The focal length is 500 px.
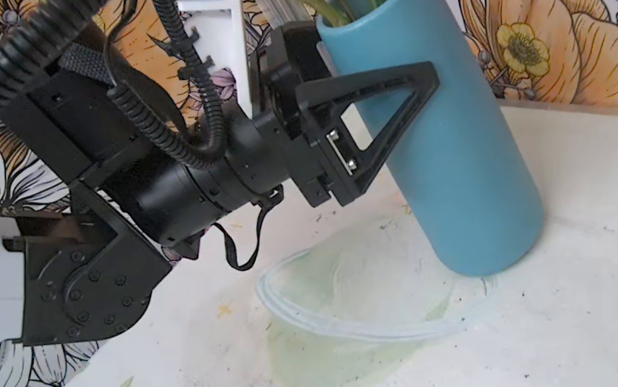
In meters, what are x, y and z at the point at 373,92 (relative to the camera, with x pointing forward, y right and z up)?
(0.284, 0.038, 0.051)

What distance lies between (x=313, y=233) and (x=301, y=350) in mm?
142

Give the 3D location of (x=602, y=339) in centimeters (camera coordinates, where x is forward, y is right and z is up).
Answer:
(29.4, 19.7, -9.1)

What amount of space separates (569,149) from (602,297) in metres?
0.16

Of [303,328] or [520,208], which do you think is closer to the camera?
[520,208]

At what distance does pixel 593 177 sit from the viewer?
38.9 centimetres

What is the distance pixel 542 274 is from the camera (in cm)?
35.5

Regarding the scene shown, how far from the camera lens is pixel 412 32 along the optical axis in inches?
11.28

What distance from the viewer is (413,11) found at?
11.18 inches

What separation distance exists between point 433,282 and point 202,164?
21.4 cm

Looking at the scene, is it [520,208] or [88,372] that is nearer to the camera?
[520,208]

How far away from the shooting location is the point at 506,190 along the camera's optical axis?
34.7 centimetres

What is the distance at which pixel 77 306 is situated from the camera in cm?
30.9

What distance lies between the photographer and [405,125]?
299mm

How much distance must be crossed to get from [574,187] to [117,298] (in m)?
0.35

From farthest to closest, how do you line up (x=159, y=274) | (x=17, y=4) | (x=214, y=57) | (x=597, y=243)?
1. (x=17, y=4)
2. (x=597, y=243)
3. (x=159, y=274)
4. (x=214, y=57)

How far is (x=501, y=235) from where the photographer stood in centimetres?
36.0

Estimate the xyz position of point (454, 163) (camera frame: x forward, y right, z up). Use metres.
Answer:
(0.330, 0.100, 0.018)

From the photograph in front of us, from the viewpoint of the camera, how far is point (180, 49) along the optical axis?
0.29 meters

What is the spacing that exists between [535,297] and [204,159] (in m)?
0.25

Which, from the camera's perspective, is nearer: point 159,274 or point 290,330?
point 159,274

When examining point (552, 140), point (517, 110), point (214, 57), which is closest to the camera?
point (214, 57)

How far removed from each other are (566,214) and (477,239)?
0.289ft
